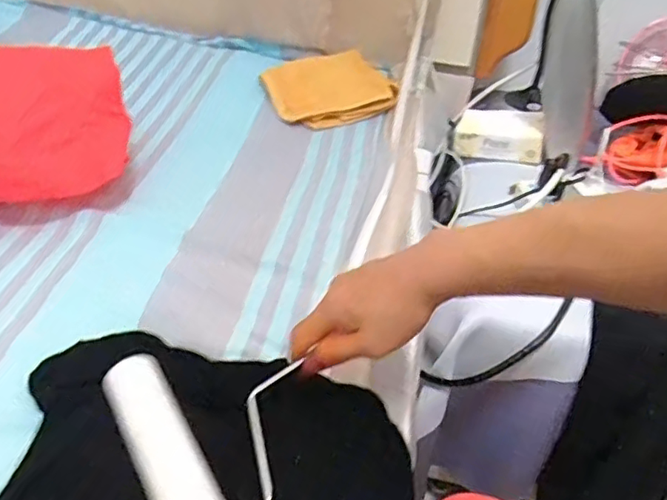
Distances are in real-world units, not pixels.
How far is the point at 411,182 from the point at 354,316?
44.9 cm

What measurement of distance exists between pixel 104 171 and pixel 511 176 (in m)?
0.624

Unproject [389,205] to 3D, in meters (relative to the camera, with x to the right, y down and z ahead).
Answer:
(0.074, -0.059, 0.785)

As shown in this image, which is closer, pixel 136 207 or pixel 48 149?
pixel 48 149

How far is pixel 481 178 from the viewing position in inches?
38.21

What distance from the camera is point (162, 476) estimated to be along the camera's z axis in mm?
417

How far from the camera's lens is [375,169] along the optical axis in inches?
33.26

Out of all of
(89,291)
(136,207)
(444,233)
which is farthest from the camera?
(136,207)

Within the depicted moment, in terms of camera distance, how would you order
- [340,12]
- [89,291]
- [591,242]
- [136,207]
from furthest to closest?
[340,12], [136,207], [89,291], [591,242]

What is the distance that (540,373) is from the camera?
726 millimetres

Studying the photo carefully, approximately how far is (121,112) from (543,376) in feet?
1.974

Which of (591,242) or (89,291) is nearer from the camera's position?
(591,242)

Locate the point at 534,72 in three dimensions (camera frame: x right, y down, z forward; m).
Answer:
(0.363, -0.323, 1.085)

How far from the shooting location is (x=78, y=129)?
2.185 feet

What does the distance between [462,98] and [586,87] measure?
0.694 ft

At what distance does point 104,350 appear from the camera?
20.15 inches

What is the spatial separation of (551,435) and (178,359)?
49.7cm

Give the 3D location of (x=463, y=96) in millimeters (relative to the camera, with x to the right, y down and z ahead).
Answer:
(243, -289, 1116)

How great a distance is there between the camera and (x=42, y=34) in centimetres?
106.1

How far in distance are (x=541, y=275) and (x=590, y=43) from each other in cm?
73.1

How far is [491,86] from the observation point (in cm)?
113.0

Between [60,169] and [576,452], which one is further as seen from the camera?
[576,452]

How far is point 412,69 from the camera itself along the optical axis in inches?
41.95
